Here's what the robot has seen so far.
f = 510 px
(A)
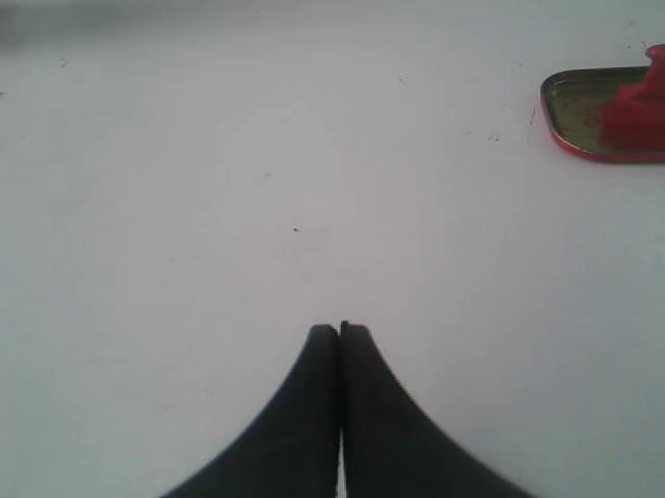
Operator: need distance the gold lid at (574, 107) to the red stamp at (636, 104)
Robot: About 3.5 centimeters.
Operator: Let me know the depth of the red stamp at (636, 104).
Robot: About 30.8 centimeters.
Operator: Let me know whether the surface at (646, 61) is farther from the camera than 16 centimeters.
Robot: Yes.
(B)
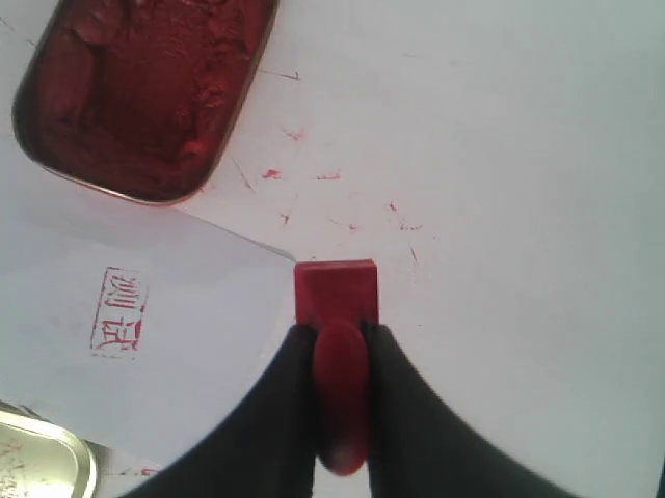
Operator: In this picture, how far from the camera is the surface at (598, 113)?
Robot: About 30.2 centimeters.
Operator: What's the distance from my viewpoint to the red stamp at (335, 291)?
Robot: About 11.8 centimeters.
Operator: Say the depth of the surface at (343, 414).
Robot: About 9.6 centimeters.
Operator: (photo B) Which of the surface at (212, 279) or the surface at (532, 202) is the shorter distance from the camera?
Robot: The surface at (212, 279).
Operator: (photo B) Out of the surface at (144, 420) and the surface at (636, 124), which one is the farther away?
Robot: The surface at (636, 124).
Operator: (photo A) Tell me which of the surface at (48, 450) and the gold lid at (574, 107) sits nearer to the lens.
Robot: The surface at (48, 450).
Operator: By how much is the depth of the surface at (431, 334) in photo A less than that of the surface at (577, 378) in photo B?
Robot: 5.4 centimeters.
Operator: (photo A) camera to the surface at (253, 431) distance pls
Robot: About 7.5 centimeters.
